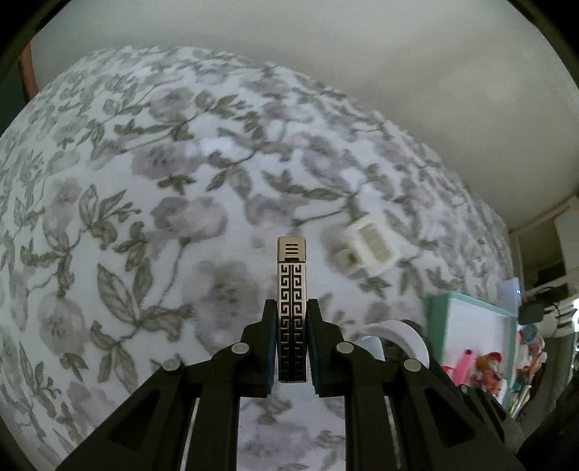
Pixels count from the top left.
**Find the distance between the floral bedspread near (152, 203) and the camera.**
I'd estimate 16.6 cm.

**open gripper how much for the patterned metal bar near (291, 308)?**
Just about 1.4 cm.

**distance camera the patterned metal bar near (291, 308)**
Looks like 11.2 cm.

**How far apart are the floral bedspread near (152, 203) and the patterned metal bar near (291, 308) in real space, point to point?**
Just about 15.0 cm.

